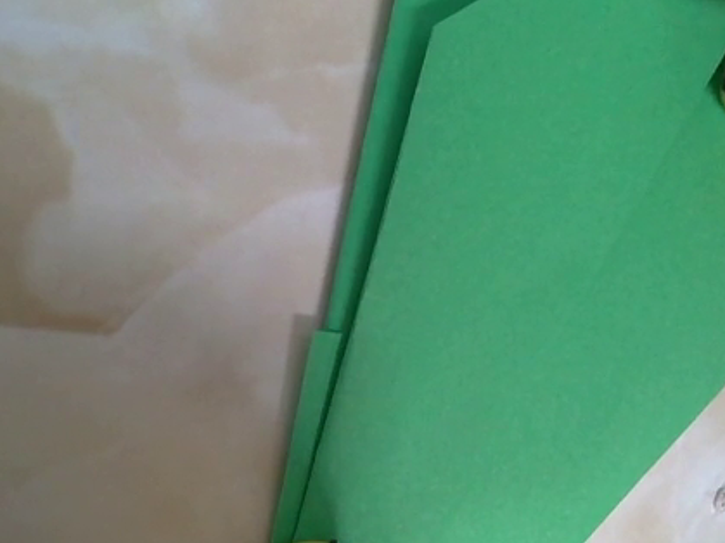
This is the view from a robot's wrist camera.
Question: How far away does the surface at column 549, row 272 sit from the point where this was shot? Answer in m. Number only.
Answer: 0.106

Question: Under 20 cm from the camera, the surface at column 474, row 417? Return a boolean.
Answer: True

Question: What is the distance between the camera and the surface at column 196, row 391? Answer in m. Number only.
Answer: 0.079

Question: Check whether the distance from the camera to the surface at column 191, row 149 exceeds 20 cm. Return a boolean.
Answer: False

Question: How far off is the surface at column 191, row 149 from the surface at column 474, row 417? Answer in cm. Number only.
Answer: 5.7

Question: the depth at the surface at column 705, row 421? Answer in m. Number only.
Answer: 0.138

